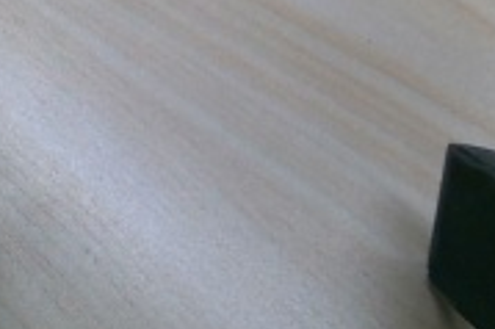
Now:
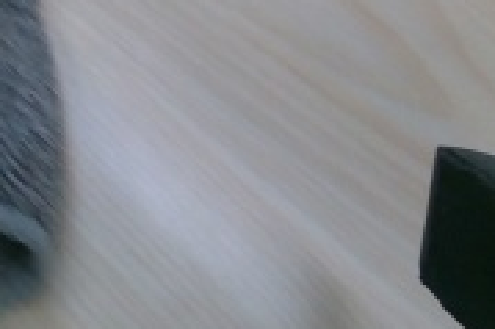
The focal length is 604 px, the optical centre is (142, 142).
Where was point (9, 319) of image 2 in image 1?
out of view
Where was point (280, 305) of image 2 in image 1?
[153, 197]
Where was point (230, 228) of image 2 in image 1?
[95, 117]
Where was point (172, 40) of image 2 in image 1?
out of view
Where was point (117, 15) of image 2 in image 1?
out of view
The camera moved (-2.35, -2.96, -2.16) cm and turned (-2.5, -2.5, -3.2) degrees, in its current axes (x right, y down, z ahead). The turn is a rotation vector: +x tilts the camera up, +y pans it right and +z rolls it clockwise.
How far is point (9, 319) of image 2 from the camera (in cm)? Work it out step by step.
Match in image 1: out of view, so can't triangulate
Estimated depth ~ 12.8 cm
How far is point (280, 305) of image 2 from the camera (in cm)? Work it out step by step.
Match in image 1: (153, 197)
Lens distortion: small
Without the rotation = (153, 197) rotated by (2.5, 2.5, 3.2) degrees = (177, 172)
Parallax in y = 172 - 305 = -133 px
Pixels from centre = 172 - 142 = 30 px
Depth = (focal length * move down - pixels from centre * move ahead) / parallax = (604 * (-2.96) - 30 * (-2.16)) / (-133) = (-1787.84 - (-64.8)) / (-133) = -1723.04 / (-133) = 13.0 cm
